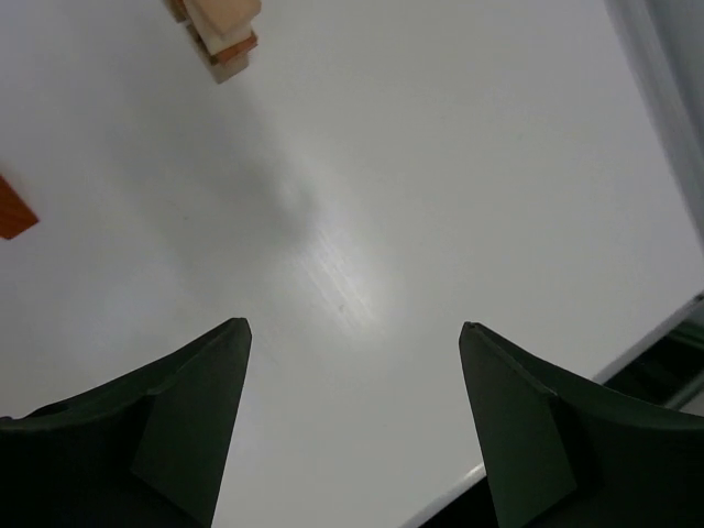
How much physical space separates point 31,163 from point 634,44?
55.6 cm

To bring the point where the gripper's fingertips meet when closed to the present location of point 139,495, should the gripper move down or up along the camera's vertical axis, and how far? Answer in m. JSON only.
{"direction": "down", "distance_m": 0.018}

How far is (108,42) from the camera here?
0.33 metres

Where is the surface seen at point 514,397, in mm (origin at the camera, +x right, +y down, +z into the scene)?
(35, 29, 98)

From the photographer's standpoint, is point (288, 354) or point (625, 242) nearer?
point (288, 354)

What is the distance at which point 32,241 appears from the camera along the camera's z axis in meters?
0.34

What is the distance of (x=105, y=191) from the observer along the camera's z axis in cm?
34.9

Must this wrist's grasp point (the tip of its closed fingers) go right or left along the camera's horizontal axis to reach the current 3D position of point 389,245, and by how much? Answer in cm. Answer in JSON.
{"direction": "right", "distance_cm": 3.1}

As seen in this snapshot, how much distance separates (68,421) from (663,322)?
59.6 centimetres

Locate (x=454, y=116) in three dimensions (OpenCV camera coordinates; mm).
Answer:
(88, -142, 400)

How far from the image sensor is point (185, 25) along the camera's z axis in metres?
0.34

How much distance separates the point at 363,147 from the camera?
388 millimetres

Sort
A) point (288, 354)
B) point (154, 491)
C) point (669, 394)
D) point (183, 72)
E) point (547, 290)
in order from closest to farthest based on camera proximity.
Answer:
point (154, 491)
point (183, 72)
point (288, 354)
point (547, 290)
point (669, 394)

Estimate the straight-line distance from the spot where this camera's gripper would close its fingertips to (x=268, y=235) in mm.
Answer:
254

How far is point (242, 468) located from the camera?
422mm

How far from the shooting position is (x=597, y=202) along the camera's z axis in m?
0.45

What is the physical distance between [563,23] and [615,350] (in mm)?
353

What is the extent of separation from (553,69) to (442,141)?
13.2cm

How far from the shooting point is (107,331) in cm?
37.0

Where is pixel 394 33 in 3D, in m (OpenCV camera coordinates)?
(0.030, -0.205, 0.374)

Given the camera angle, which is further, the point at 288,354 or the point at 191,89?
the point at 288,354

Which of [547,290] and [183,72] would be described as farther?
[547,290]

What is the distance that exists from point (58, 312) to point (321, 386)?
23.8 centimetres

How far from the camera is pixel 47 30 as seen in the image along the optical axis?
0.32 metres

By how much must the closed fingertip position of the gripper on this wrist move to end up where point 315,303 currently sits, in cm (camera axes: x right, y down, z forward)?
(-3.9, 1.0, 25.7)

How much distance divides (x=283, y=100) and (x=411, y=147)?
121 millimetres

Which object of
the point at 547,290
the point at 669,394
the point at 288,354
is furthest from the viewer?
the point at 669,394
